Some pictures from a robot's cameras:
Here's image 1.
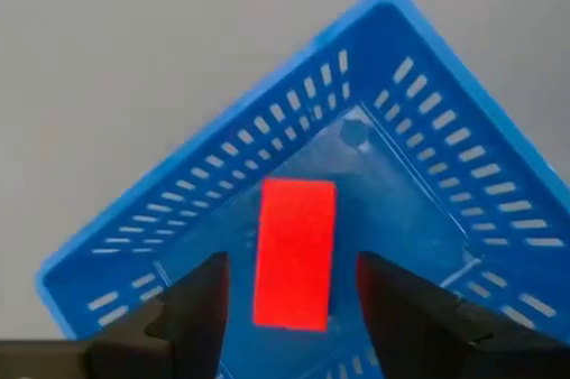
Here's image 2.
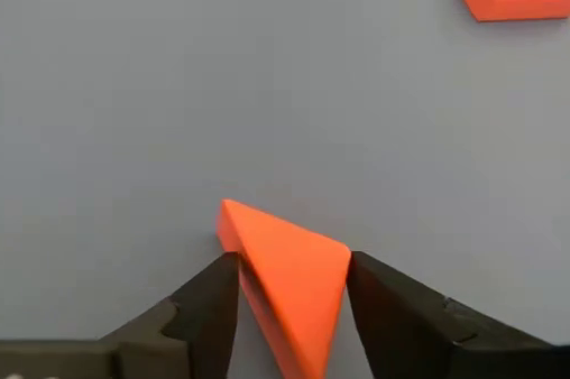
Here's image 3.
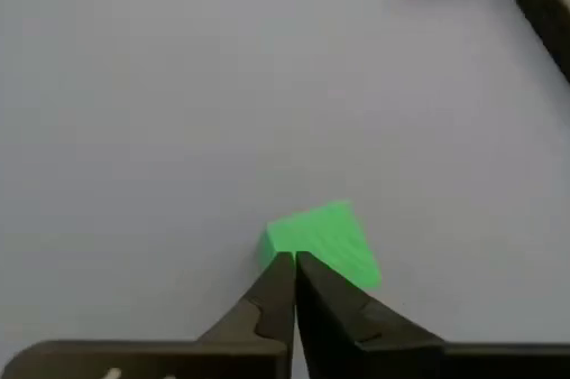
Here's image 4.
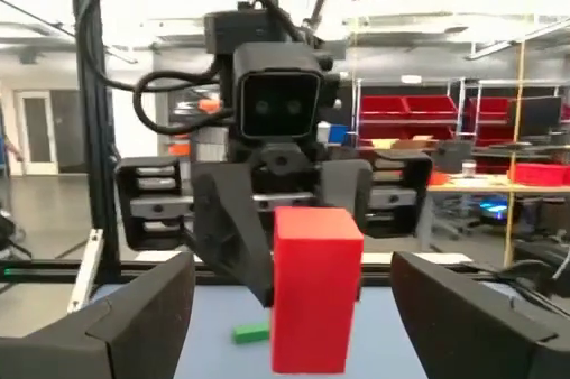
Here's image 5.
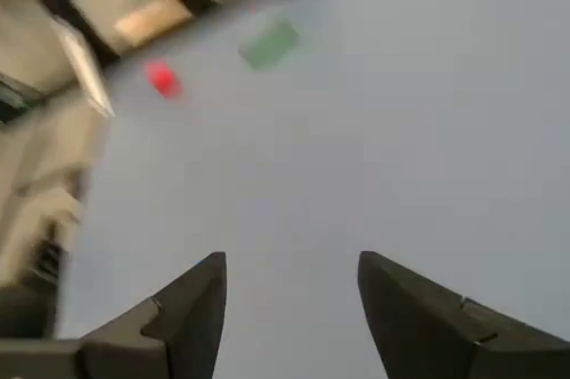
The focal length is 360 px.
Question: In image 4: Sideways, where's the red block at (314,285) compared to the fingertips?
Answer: 1.0 centimetres right

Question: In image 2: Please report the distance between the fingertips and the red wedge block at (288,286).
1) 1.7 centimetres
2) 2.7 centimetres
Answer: 1

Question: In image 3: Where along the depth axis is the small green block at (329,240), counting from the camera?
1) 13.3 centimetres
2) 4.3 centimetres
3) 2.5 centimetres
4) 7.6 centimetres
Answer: 1

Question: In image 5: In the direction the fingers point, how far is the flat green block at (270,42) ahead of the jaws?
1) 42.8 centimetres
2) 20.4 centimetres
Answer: 1

